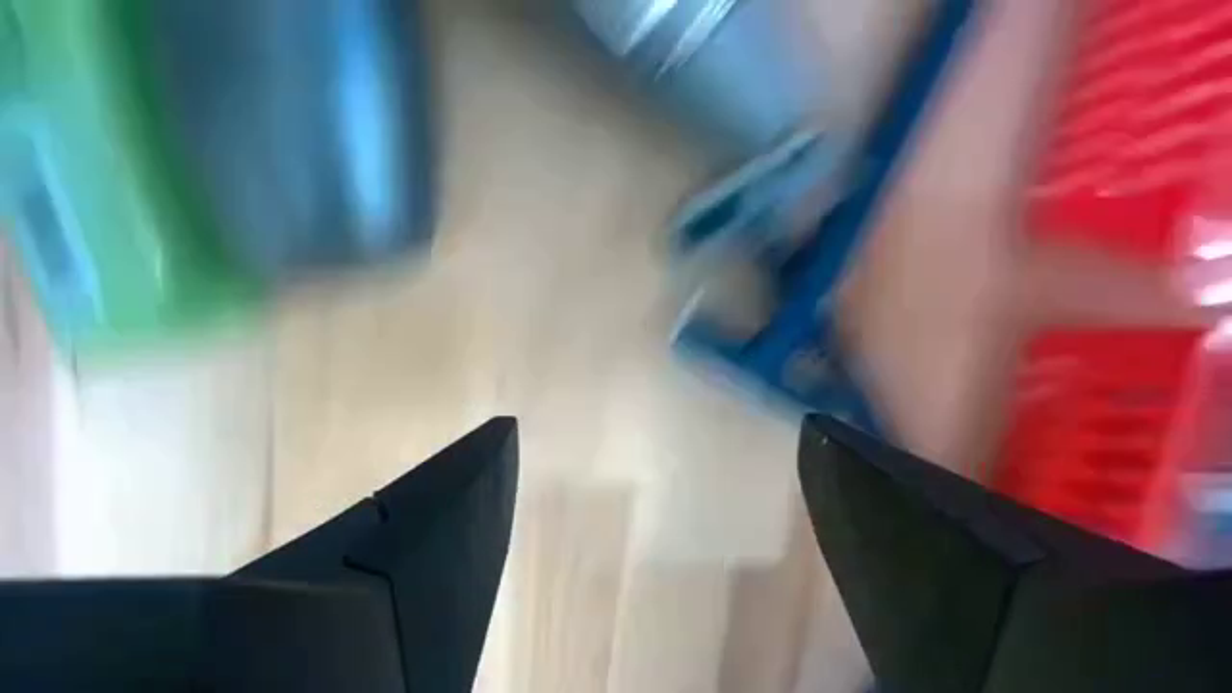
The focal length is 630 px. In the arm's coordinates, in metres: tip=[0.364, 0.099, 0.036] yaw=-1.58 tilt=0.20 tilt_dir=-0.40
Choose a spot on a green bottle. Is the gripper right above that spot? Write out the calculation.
Green bottle: pixel (87, 174)
Spot straight below the gripper: (642, 391)
Gap right in the picture ≈ -0.099 m
Gap up in the picture ≈ 0.047 m
Picture right, in the arm's axes = (cos(yaw), sin(yaw)) = (cos(-1.58), sin(-1.58)) = (-0.009, -1.000)
Picture up, in the arm's axes = (-sin(yaw), cos(yaw)) = (1.000, -0.009)
Move = gap right × picture right + gap up × picture up = -0.099 × (-0.009, -1.000) + 0.047 × (1.000, -0.009) = (0.048, 0.099) m
New position = tip + move = (0.364, 0.099) + (0.048, 0.099) = (0.412, 0.198) m
Distance to move = √(0.048² + 0.099²) = 0.110 m
Lined up (within 0.02 m)? 0.110 ≥ 0.02, so no
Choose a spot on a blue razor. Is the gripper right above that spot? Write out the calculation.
Blue razor: pixel (828, 251)
Spot straight below the gripper: (642, 391)
Gap right in the picture ≈ 0.045 m
Gap up in the picture ≈ 0.034 m
Picture right, in the arm's axes = (cos(yaw), sin(yaw)) = (cos(-1.58), sin(-1.58)) = (-0.009, -1.000)
Picture up, in the arm's axes = (-sin(yaw), cos(yaw)) = (1.000, -0.009)
Move = gap right × picture right + gap up × picture up = 0.045 × (-0.009, -1.000) + 0.034 × (1.000, -0.009) = (0.034, -0.045) m
New position = tip + move = (0.364, 0.099) + (0.034, -0.045) = (0.398, 0.054) m
Distance to move = √(0.034² + (-0.045)²) = 0.056 m
Lined up (within 0.02 m)? 0.056 ≥ 0.02, so no
